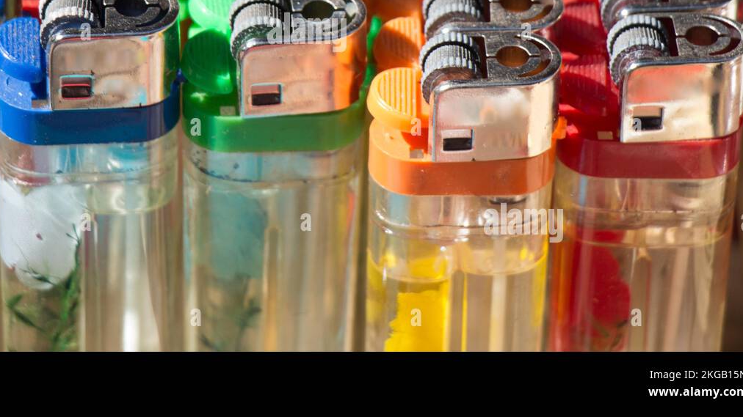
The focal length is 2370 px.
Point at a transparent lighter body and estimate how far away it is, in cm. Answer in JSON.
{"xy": [91, 246], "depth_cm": 31.4}
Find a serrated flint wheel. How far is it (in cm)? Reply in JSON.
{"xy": [634, 42], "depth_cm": 30.3}
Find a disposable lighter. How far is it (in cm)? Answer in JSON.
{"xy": [89, 171], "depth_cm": 30.9}
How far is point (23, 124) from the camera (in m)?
0.304
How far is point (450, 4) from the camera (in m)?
0.311
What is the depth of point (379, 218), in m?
0.313
